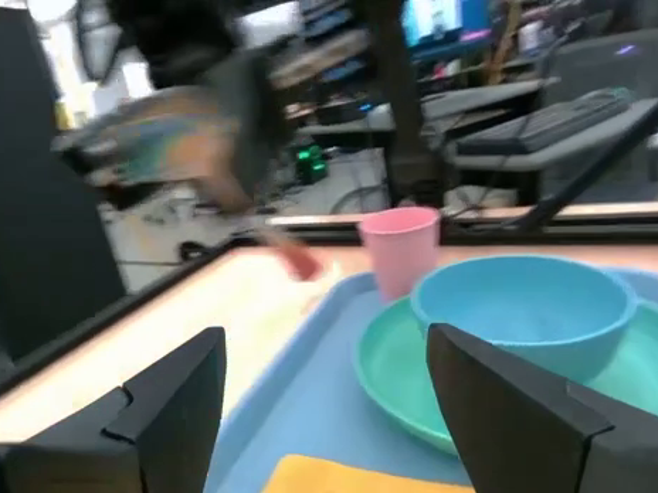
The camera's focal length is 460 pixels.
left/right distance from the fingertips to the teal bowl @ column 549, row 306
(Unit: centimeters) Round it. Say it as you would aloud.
Right twenty-two centimetres

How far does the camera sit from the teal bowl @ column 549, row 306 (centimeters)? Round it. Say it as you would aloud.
Thirty-nine centimetres

